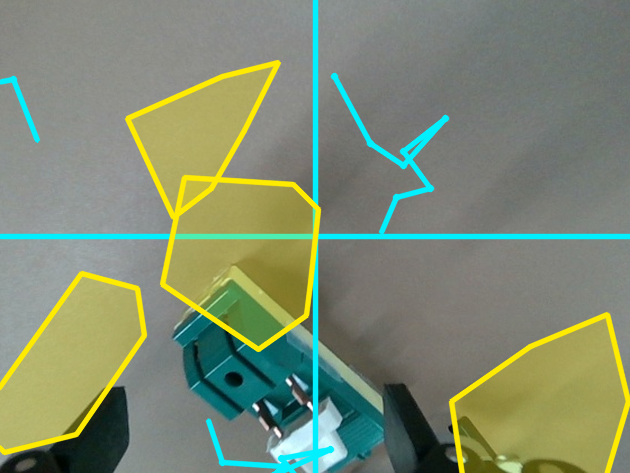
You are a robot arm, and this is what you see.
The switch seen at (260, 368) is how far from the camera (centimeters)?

19.6

